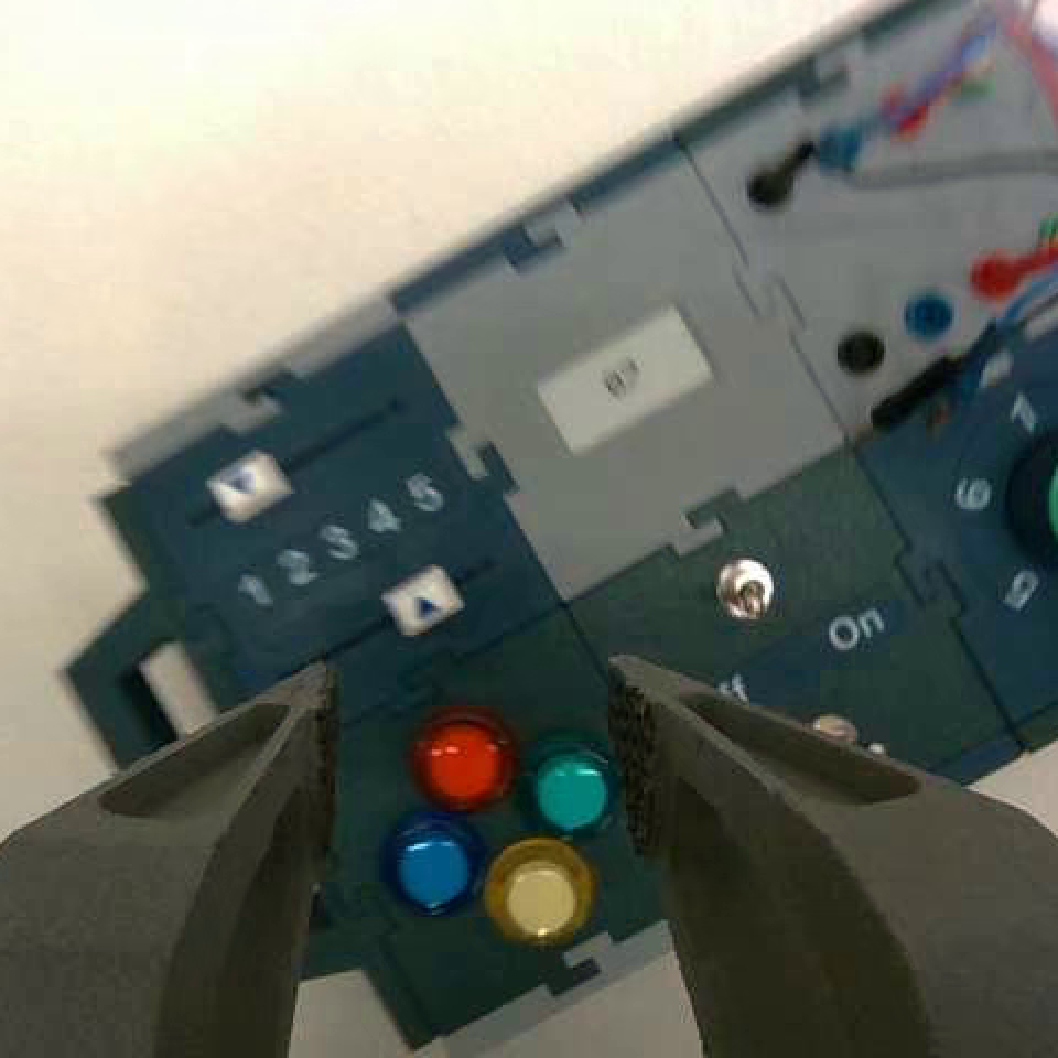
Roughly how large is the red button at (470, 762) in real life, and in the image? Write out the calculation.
Physical size ≈ 3.0 cm
Endpoints: (413, 762), (512, 762)
Size in the image = 512 - 413 = 99 px
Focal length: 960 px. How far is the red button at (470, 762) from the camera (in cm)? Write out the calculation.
Distance from the camera = focal length × physical size / size in the image = 960 × 3.0 / 99 = 29.1 cm
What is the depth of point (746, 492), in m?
0.290
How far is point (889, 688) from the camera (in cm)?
28.9
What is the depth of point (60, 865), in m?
0.078
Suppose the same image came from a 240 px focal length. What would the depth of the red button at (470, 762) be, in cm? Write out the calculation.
Distance from the camera = focal length × physical size / size in the image = 240 × 3.0 / 99 = 7.3 cm
